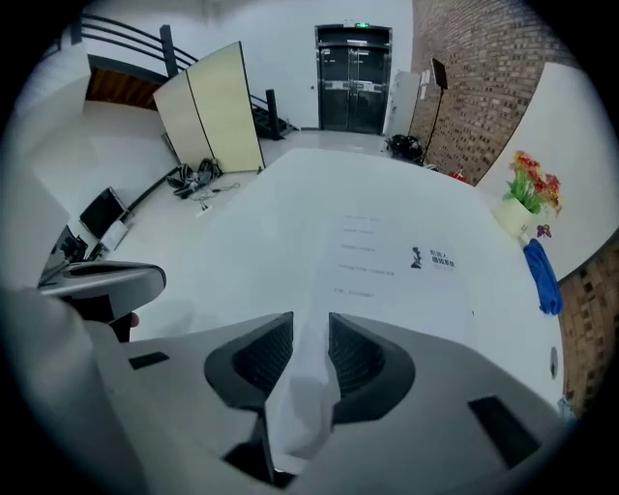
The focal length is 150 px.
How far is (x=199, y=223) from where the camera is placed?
1.46m

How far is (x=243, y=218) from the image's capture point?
8.67 inches

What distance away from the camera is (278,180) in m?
0.29

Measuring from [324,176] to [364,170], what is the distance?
101 millimetres

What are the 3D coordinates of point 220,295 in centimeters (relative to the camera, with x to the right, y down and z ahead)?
(-9.9, 5.7, 14.0)

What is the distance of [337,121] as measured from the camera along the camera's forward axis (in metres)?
3.66

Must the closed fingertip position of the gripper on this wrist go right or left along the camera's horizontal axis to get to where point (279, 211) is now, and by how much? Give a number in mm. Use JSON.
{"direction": "left", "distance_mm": 42}

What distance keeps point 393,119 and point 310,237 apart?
436.5cm

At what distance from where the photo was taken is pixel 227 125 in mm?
1524

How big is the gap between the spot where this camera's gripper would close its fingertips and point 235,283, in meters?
0.09

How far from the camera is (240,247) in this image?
0.595 ft

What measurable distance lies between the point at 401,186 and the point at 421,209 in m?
0.08

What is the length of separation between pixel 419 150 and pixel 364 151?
1108mm

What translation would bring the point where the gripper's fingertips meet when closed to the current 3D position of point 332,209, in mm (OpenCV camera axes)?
(41, -106, 113)

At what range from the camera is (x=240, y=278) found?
0.500 ft

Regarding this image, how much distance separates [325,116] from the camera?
11.892ft

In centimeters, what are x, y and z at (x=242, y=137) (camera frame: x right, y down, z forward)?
(-94.7, -148.8, 166.7)

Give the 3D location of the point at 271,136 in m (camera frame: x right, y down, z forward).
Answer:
(-1.032, -2.868, 3.319)

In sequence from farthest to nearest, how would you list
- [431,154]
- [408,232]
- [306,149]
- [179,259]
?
[431,154] > [179,259] > [306,149] > [408,232]

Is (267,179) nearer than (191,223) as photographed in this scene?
Yes

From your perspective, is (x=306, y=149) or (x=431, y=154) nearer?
(x=306, y=149)

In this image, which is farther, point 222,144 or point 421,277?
point 222,144

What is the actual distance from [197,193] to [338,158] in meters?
2.41

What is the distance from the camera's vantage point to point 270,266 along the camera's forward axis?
0.529 feet

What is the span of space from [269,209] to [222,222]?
0.08 meters

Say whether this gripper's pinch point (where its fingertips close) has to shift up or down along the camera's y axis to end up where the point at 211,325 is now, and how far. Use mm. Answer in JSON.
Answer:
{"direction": "down", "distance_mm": 31}

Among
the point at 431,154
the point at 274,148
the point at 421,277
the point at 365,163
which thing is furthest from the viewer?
the point at 274,148
